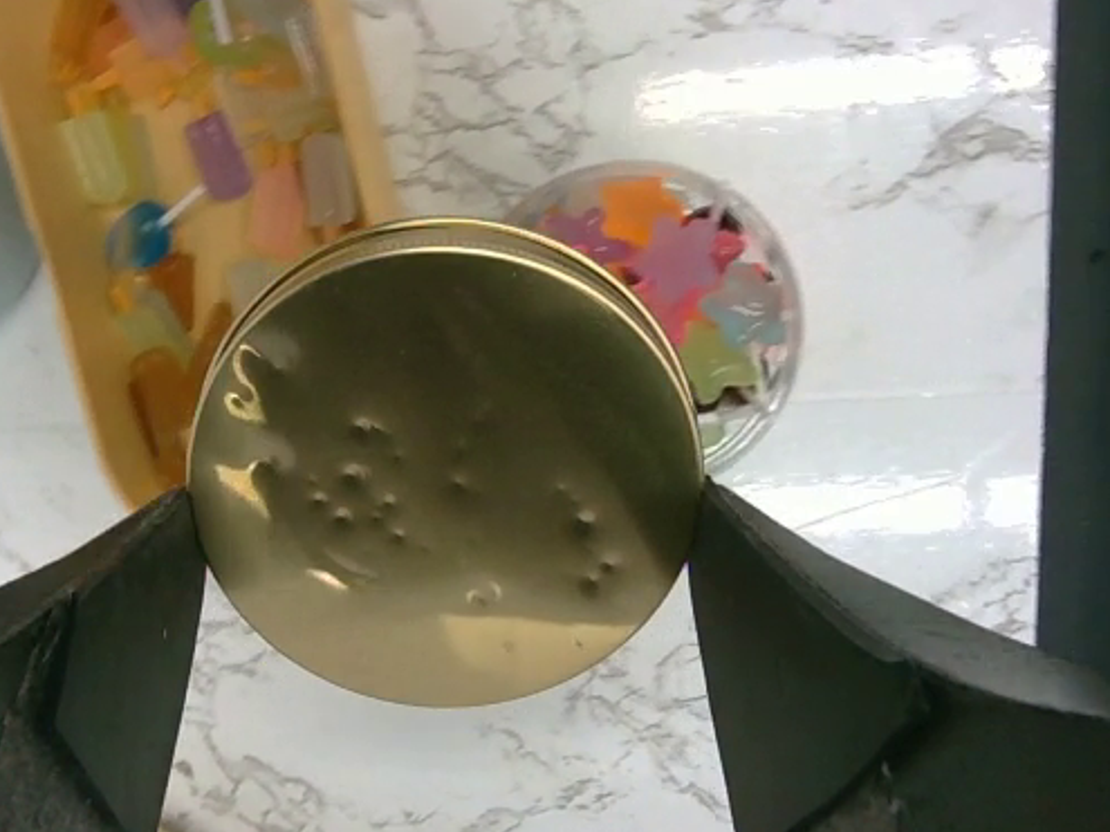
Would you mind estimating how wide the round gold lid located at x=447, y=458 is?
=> The round gold lid located at x=447, y=458: about 3.1 inches.
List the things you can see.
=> gold lid, clear round container with colourful pieces, yellow tray with small colourful items, marbled surface, dark gripper fingers
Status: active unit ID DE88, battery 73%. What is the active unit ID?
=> DE88
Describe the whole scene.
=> Two dark gripper fingers hold a shiny, dented gold lid in front of the camera. Behind it, on a white surface with grey marbling, are a yellow tray of small colourful items at the upper left and a round clear container of bright pieces. A dark strip runs down the right side.
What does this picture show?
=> A gripper is holding a dented round gold lid above a white marbled surface, with a yellow tray and a clear container of colourful pieces behind it.
